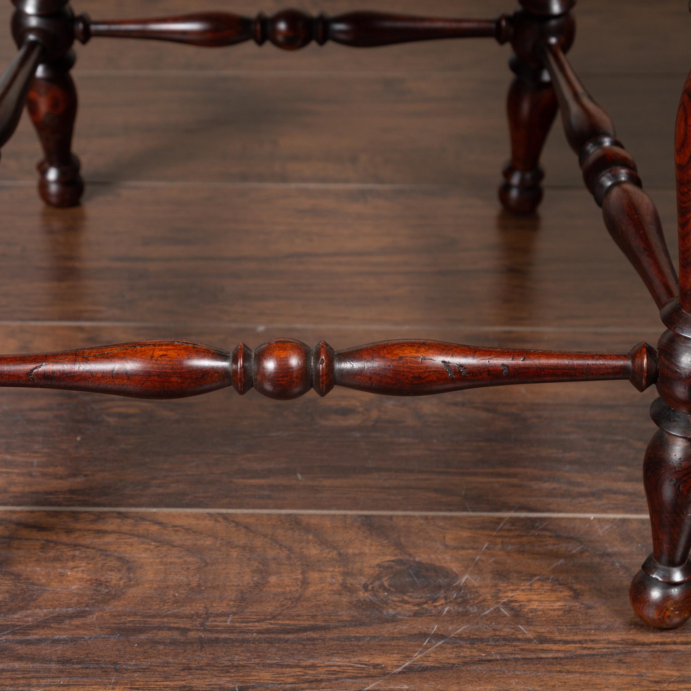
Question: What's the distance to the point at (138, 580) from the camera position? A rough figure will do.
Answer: Its depth is about 1.0 meters.

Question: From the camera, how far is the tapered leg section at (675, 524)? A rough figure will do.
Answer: Estimated at 1.0 meters.

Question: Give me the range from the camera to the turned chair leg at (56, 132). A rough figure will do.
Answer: Its depth is about 1.4 meters.

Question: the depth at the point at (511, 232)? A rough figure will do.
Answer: The point at (511, 232) sits about 1.4 meters away.

